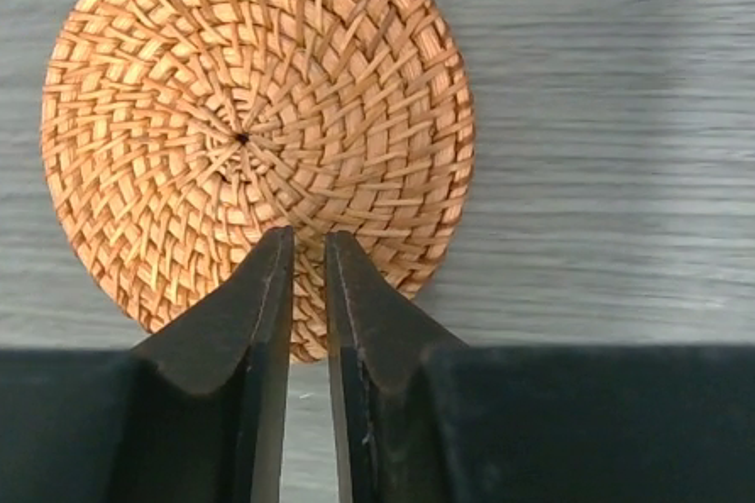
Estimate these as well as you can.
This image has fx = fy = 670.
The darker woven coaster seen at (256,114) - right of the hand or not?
No
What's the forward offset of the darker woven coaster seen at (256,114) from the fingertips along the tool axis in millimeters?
21
